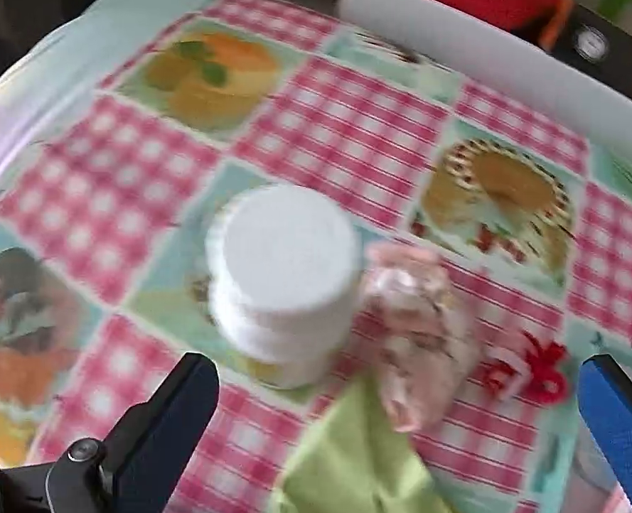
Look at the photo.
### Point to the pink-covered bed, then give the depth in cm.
Not found

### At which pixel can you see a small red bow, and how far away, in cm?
(529, 369), 20.8 centimetres

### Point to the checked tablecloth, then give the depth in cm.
(340, 131), 30.0 centimetres

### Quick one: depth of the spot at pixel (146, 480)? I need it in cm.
7.4

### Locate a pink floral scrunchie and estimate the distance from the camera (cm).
(422, 340), 21.4 centimetres

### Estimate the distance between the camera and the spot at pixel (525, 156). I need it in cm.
30.3

